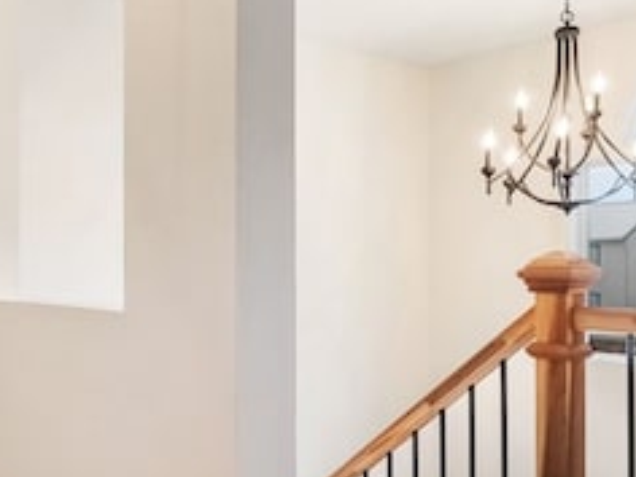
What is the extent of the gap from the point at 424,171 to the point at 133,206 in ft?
14.5

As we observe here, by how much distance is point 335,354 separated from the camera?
515 cm

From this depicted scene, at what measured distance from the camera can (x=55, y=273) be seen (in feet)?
13.4

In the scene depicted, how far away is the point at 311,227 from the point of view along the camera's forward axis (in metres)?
5.04

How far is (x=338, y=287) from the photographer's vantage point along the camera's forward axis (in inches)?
205

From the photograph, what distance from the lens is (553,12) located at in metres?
4.55

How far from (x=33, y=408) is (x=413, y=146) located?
4.24m

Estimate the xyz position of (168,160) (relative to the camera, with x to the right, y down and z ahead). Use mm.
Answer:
(-304, -156, 1466)

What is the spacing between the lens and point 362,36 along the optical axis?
16.6 feet

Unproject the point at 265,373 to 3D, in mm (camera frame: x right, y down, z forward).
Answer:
(-98, 242, 1312)

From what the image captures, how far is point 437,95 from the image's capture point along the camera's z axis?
5.78 metres

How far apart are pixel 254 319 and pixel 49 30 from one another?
11.2 feet

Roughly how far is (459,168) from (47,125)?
117 inches

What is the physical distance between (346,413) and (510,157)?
83.8 inches

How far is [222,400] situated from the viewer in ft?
4.27

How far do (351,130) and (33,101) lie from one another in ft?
7.31

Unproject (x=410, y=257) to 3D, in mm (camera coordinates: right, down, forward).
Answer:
(688, 148, 5677)

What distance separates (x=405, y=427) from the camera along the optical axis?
7.99ft
